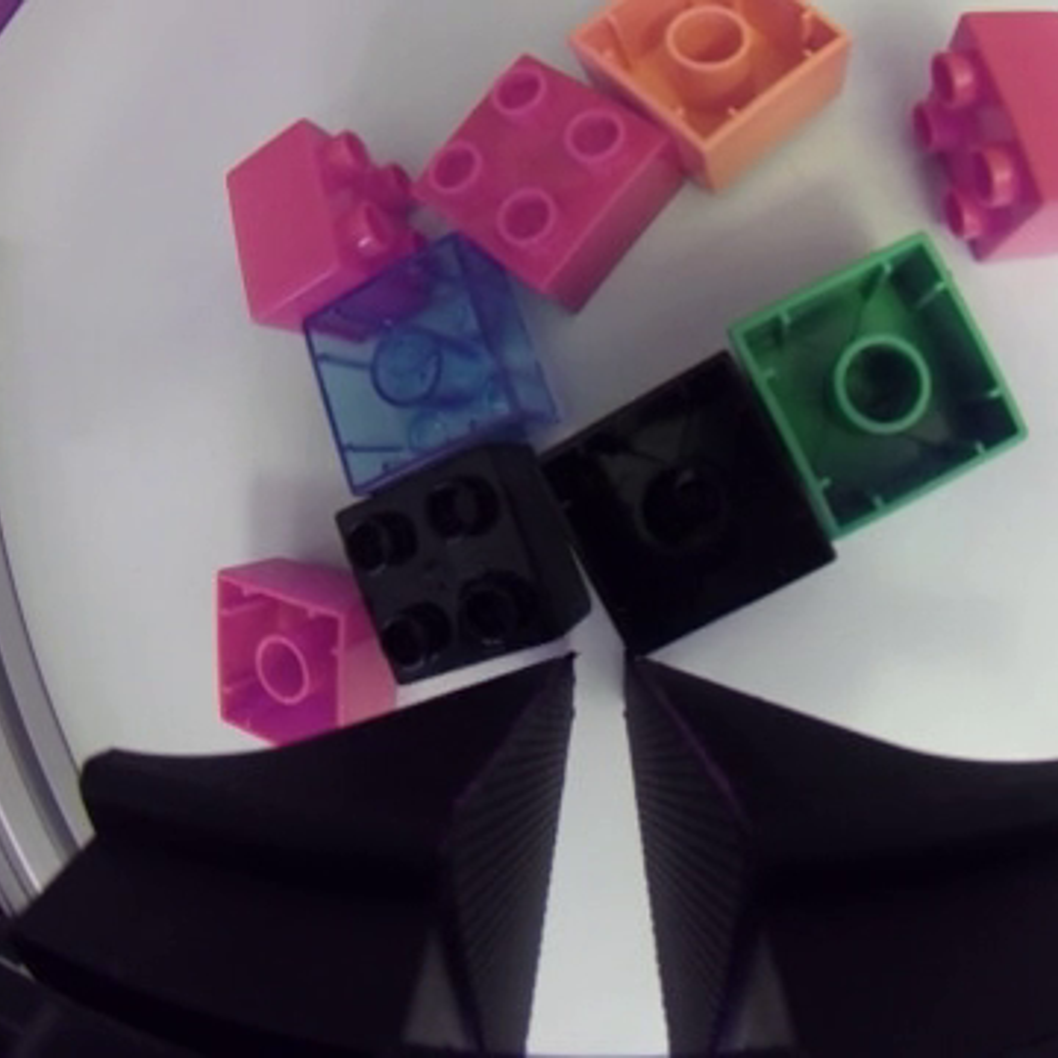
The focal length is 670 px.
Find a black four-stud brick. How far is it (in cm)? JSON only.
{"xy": [456, 559], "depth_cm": 9.9}
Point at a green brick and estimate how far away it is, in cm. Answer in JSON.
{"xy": [877, 383], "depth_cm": 9.2}
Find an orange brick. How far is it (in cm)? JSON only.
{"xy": [706, 54], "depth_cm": 9.0}
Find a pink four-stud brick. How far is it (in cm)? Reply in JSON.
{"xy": [548, 177], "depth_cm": 9.2}
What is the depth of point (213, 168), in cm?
13.2
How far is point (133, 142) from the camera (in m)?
0.14
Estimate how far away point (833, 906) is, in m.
0.04
